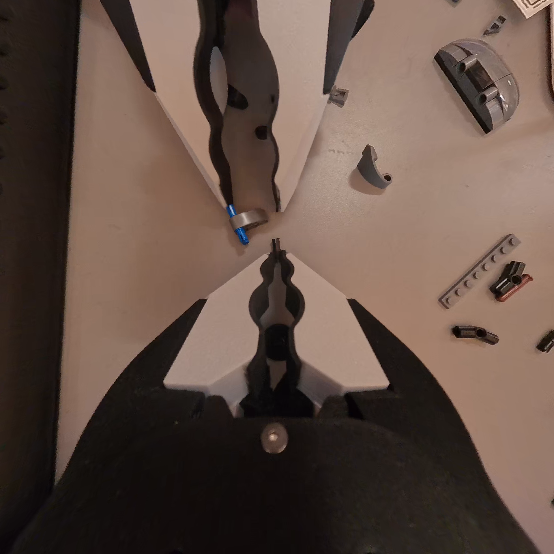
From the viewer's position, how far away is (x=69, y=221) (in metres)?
0.16

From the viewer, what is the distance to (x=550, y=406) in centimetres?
15.0

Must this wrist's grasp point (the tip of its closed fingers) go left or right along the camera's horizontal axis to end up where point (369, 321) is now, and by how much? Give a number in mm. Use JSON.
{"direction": "right", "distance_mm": 33}

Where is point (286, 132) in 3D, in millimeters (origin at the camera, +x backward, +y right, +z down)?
(-107, 5, -66)

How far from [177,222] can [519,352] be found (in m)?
0.24

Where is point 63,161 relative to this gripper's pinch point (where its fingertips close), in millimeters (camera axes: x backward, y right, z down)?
(-2, -143, -62)

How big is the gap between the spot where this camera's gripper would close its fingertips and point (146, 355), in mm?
99

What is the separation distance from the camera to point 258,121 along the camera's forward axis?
16.1cm

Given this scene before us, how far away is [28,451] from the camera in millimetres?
139

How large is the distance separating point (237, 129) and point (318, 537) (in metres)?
0.19

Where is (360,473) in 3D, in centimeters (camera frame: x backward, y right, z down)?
(-4.5, 1.6, 3.8)

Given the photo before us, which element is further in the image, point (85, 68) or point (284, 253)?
point (85, 68)

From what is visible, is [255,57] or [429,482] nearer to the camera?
[429,482]

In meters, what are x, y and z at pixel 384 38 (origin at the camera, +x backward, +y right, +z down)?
(-0.162, 0.075, -0.166)

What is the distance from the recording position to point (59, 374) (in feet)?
0.50

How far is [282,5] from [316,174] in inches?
3.40

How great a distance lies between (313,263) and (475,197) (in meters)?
0.12

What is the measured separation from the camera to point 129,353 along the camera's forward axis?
15.4 centimetres

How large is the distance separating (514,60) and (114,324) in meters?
0.33

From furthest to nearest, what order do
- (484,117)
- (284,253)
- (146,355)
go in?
(484,117), (284,253), (146,355)

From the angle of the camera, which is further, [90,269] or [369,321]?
[90,269]

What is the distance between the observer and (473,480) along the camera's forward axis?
0.05m

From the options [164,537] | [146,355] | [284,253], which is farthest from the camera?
[284,253]

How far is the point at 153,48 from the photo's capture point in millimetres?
91

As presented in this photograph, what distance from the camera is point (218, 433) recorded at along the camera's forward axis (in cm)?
5.0

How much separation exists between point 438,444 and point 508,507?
181mm

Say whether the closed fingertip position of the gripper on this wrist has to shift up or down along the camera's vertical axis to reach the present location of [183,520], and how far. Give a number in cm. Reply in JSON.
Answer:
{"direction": "down", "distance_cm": 5.6}
